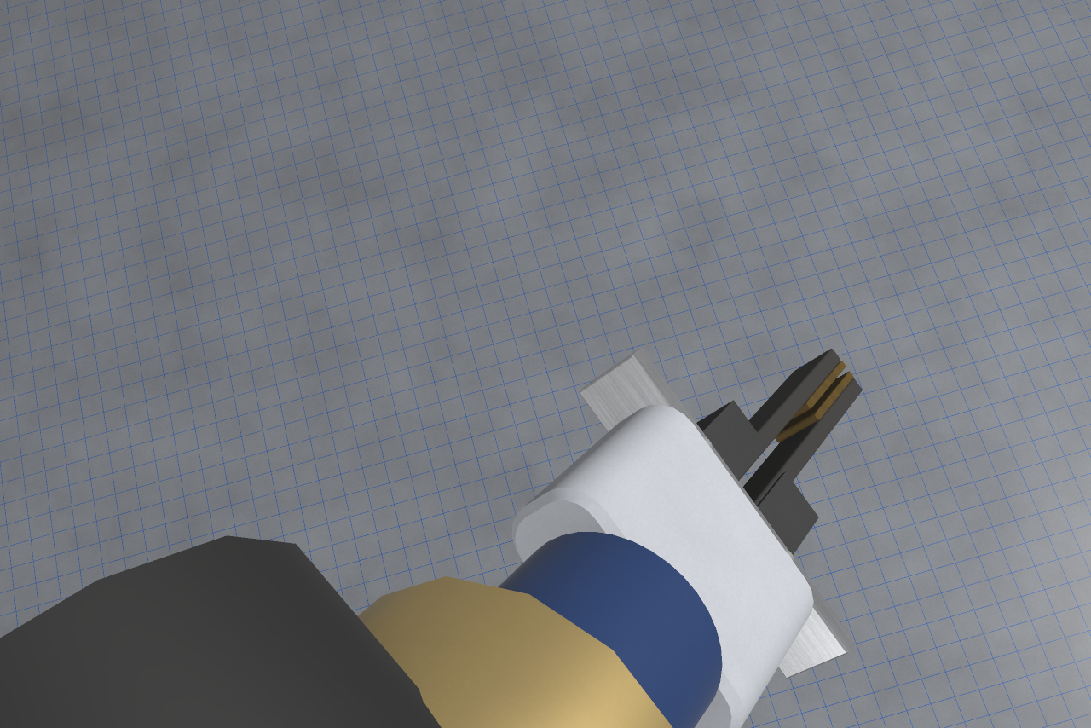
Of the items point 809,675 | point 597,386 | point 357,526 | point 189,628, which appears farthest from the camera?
point 357,526

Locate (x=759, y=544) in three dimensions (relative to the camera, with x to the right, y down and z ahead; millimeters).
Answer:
(51, 43, 294)

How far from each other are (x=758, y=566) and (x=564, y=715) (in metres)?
0.107

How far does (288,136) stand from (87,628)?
2.415 feet

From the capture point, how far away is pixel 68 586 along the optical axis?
2.481ft

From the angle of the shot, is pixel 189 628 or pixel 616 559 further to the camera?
pixel 616 559

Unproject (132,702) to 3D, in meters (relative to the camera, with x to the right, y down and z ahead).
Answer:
(-0.050, 0.041, 0.151)

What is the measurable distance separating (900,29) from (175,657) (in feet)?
2.600

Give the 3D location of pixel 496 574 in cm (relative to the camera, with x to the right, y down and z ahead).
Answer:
(-2.9, 12.5, 73.7)

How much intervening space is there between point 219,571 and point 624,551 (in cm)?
10.0

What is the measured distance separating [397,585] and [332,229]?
24.5 cm

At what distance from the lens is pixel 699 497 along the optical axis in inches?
11.29

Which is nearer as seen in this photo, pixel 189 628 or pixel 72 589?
pixel 189 628

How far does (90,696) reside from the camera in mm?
151

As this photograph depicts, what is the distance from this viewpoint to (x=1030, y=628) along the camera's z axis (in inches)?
27.56

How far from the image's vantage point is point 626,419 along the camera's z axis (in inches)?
11.91

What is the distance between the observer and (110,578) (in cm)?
16.1

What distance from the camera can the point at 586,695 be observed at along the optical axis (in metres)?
0.199

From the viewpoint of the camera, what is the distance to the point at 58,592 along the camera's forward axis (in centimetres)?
75.5

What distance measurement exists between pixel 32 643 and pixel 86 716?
0.012 metres

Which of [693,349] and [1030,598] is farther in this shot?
[693,349]

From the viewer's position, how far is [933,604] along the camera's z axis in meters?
0.709

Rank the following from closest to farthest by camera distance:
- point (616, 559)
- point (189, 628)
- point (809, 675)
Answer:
point (189, 628), point (616, 559), point (809, 675)
